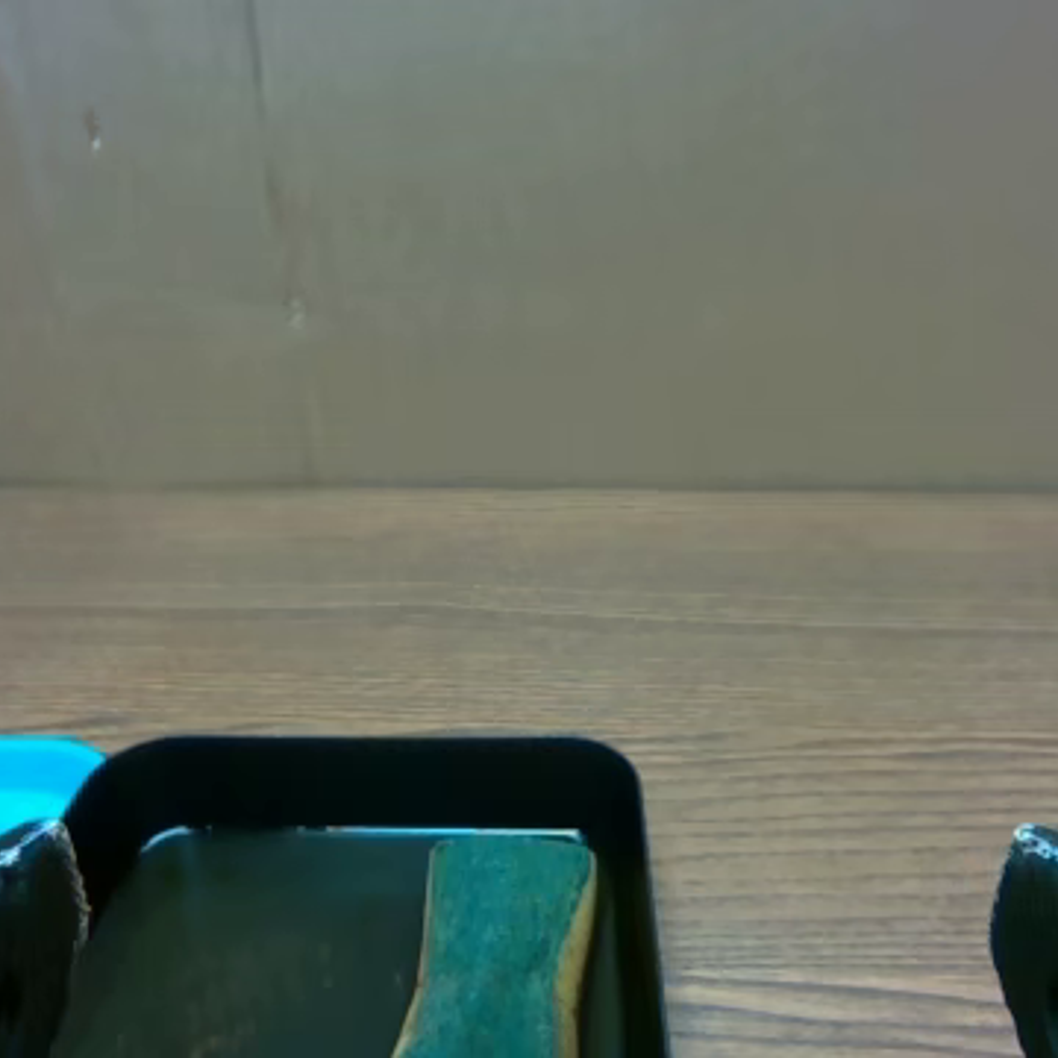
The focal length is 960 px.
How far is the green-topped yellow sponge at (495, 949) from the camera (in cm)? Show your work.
Real size ≈ 4.6 cm
Edges: (425, 942), (586, 960)
Apparent size = √((586 - 425)² + (960 - 942)²) = 162 px
Distance = focal length · real size / apparent size = 960 · 4.6 / 162 = 27.3 cm
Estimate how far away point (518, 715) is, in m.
0.41
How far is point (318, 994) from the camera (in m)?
0.29
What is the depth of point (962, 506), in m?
0.60
